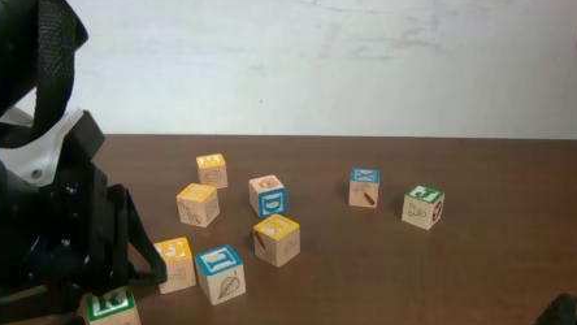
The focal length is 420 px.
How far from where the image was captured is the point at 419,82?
58.7cm

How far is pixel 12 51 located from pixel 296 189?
0.356 metres

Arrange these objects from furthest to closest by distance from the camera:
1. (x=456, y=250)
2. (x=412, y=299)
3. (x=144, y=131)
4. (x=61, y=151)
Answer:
(x=144, y=131) > (x=456, y=250) > (x=412, y=299) > (x=61, y=151)

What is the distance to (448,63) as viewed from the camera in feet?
1.878

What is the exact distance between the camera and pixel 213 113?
0.631 metres

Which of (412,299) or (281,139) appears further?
(281,139)

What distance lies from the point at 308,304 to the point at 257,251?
0.076 metres

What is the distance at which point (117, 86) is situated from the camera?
622 mm

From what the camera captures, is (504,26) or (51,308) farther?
(504,26)

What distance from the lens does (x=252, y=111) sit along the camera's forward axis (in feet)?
2.047

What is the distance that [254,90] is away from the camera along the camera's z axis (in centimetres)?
60.9

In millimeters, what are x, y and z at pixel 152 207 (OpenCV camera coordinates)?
(-149, 50, 464)

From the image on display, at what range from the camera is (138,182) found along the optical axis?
514 mm

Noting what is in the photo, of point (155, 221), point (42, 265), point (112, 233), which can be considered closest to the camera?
point (42, 265)

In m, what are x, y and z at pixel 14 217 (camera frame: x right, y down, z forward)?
(-0.130, 0.026, 0.200)

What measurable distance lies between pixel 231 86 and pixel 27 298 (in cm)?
43.0

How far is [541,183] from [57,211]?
500 mm

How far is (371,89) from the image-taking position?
59.7cm

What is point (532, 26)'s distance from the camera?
0.543 meters

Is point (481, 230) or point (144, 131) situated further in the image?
point (144, 131)

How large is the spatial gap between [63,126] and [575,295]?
40.1 cm

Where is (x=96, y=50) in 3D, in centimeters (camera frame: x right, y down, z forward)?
(-26.7, -15.6, 60.0)

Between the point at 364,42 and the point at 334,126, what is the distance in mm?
126
